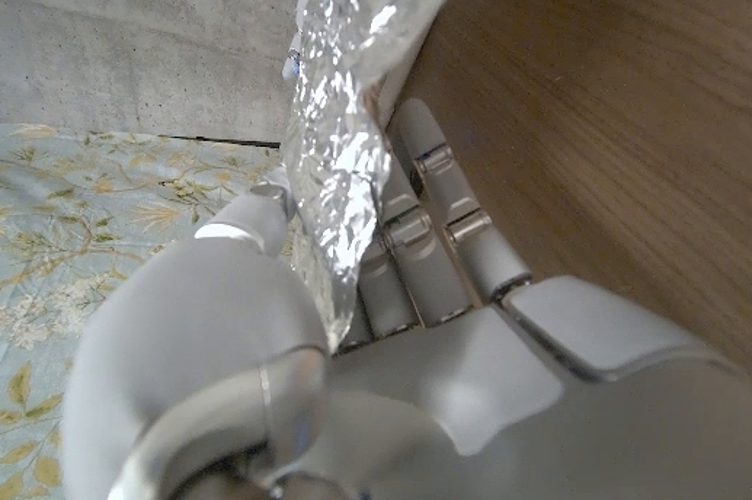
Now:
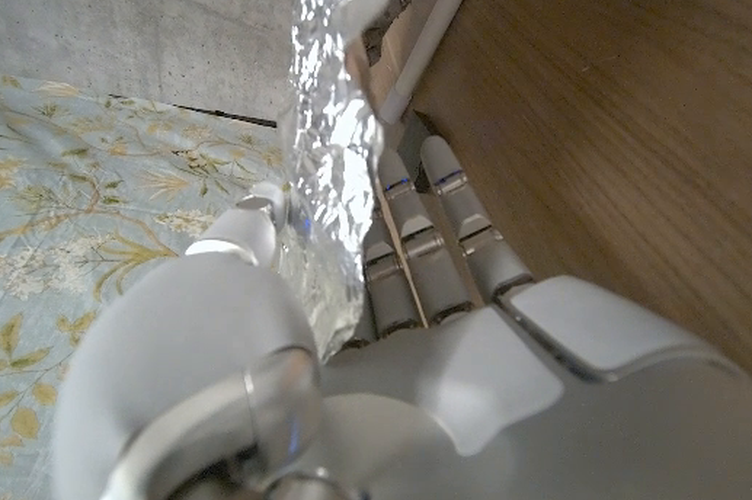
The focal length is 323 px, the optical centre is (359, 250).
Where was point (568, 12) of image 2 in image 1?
[535, 27]
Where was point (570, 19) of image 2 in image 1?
[539, 34]
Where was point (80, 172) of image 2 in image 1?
[69, 213]
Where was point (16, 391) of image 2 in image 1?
[35, 441]
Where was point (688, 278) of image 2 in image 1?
[667, 256]
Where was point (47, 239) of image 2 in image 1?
[45, 284]
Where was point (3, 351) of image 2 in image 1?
[16, 403]
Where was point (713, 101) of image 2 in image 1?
[670, 102]
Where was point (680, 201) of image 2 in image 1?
[652, 190]
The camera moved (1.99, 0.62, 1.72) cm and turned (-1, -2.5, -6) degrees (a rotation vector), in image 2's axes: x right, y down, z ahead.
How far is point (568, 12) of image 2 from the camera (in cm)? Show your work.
Match in image 1: (535, 27)
Lens distortion: small, but non-square pixels can throw off triangulation
Depth by eye: about 25.0 cm
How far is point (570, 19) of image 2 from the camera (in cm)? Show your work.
Match in image 1: (539, 34)
Lens distortion: small, but non-square pixels can throw off triangulation
Depth by eye: about 24.7 cm
